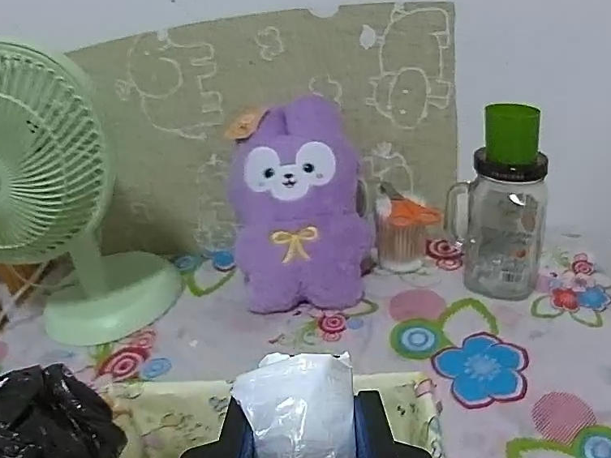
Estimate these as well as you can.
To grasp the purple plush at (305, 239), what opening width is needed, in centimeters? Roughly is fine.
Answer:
12 cm
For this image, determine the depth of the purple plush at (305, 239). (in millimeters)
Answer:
470 mm
